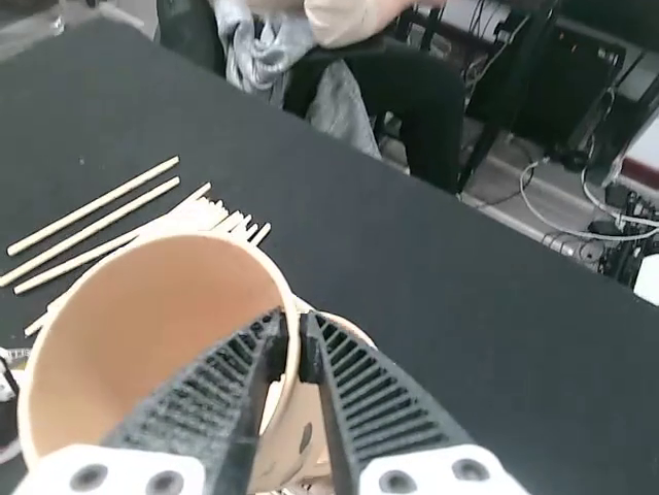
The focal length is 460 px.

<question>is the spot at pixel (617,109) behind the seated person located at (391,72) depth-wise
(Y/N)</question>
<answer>Y</answer>
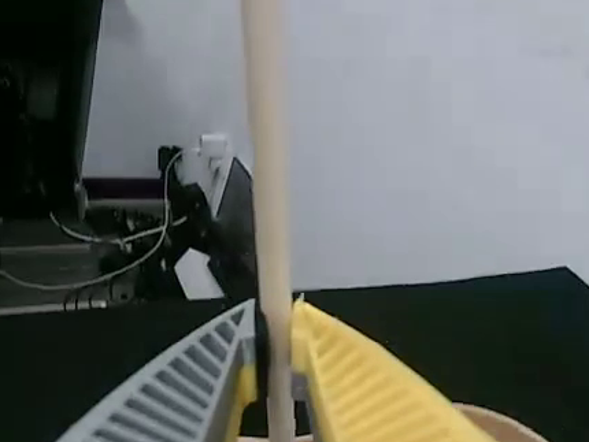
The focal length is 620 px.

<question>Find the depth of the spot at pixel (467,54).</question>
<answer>0.855 m</answer>
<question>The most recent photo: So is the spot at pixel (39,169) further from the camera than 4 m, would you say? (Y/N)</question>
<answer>N</answer>
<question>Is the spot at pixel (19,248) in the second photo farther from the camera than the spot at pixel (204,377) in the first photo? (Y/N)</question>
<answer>Y</answer>
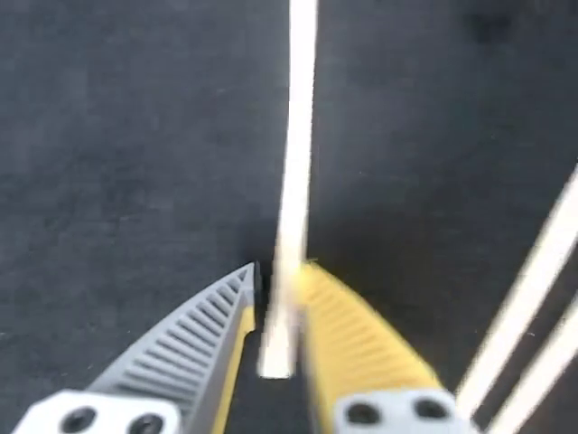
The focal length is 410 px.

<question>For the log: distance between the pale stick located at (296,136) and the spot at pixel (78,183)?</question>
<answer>0.067 m</answer>
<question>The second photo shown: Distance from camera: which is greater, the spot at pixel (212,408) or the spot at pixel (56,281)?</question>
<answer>The spot at pixel (56,281)</answer>
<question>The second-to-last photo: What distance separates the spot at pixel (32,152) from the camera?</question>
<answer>1.641 m</answer>
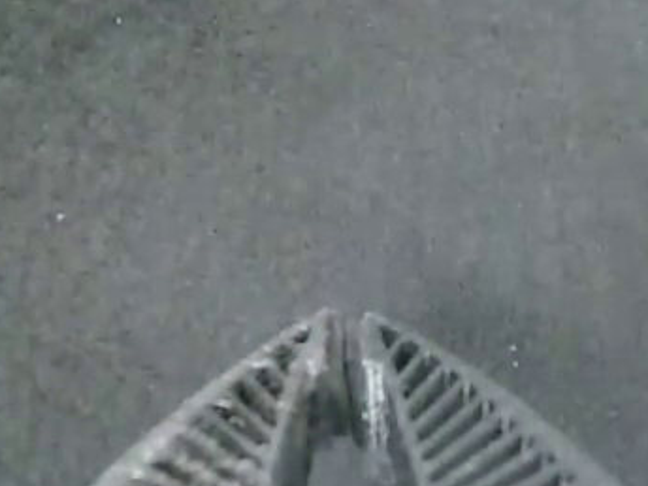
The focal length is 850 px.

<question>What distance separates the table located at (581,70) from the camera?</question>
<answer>0.198 m</answer>
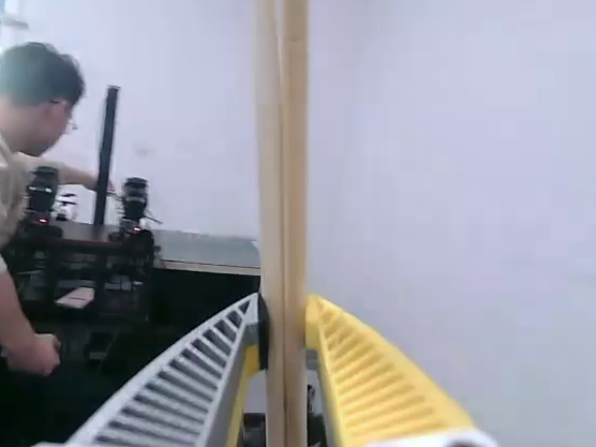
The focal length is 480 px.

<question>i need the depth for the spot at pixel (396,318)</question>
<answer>1.339 m</answer>
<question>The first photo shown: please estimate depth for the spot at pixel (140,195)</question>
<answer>0.483 m</answer>
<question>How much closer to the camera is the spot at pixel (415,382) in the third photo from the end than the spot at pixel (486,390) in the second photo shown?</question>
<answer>0.467 m</answer>
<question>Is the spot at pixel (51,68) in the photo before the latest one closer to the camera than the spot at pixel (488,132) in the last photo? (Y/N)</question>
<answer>Y</answer>
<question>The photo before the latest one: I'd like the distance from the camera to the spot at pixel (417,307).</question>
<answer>0.177 m</answer>
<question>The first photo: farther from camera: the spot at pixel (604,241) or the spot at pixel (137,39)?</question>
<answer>The spot at pixel (604,241)</answer>
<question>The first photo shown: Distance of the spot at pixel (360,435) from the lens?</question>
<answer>0.090 m</answer>
